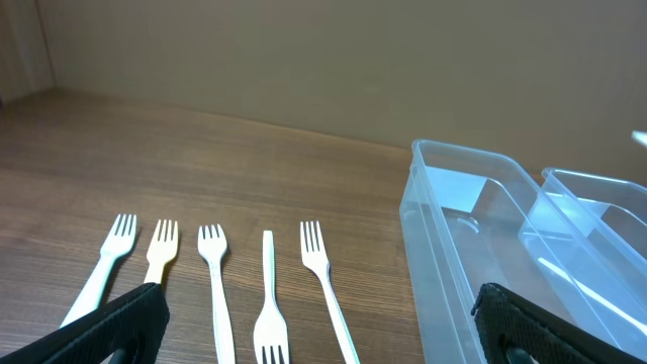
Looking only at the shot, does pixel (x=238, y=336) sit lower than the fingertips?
Yes
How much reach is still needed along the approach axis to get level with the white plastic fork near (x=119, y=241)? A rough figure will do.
About 19 centimetres
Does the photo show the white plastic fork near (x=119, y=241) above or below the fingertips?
Above
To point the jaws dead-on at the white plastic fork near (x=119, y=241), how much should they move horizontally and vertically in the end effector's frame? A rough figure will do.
20 centimetres left, then 12 centimetres down
